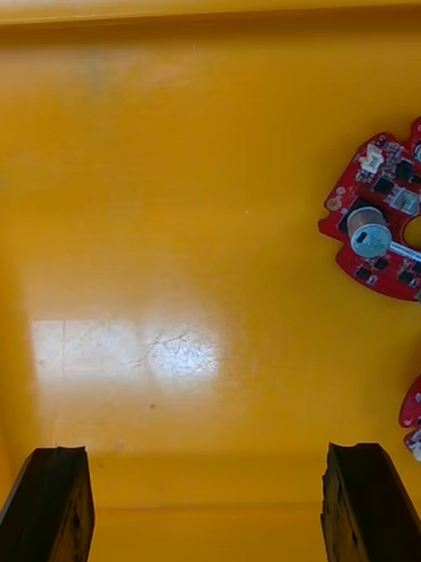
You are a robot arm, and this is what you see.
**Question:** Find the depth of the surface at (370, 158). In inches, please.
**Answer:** The camera is 7.9 inches from the surface at (370, 158).

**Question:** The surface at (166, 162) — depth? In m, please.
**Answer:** I'd estimate 0.217 meters.

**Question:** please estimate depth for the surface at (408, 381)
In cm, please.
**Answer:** Close to 27.5 centimeters.

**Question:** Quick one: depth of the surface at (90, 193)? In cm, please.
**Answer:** It's 22.5 centimeters away.

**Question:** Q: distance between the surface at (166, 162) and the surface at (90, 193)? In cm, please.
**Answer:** roughly 3.7 centimeters

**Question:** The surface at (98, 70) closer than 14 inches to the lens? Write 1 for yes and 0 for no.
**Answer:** 1

